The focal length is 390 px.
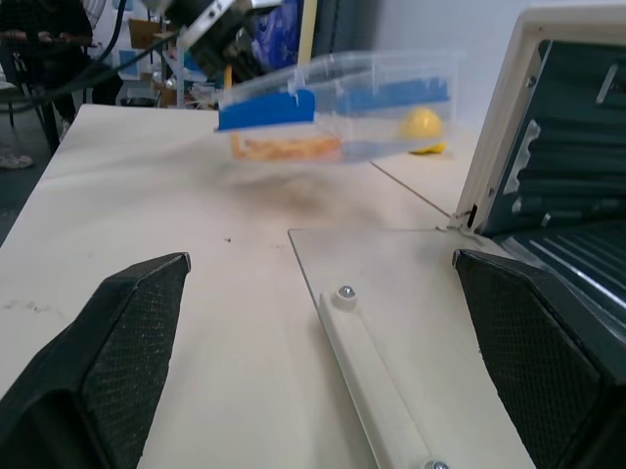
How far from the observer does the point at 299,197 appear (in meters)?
0.40

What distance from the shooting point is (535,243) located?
297 mm

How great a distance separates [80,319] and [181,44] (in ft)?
1.17

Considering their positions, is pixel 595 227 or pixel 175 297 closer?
pixel 175 297

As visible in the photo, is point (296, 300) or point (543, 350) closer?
point (543, 350)

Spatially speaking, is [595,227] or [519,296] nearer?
[519,296]

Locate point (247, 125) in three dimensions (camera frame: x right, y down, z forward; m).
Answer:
(-0.046, -0.083, 0.297)

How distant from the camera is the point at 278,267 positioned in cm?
27.8

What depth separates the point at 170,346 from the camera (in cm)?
8.8

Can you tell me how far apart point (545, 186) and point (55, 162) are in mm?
470

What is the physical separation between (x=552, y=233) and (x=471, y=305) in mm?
275

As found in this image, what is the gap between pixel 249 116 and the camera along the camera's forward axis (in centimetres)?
29.4

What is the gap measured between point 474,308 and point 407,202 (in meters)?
0.33

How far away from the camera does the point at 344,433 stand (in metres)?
0.16

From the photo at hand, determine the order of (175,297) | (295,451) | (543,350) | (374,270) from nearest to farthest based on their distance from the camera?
(543,350), (175,297), (295,451), (374,270)

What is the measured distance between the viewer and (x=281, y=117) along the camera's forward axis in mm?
278

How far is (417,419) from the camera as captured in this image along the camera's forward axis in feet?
0.56

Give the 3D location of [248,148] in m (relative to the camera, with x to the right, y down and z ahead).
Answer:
(-0.054, -0.078, 0.354)

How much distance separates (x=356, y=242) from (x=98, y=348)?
278mm

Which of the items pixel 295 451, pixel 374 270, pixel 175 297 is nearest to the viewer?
pixel 175 297

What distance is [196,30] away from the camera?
0.34 meters

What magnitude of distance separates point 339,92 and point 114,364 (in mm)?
236

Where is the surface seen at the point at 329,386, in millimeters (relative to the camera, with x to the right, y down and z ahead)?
(10, 74, 187)
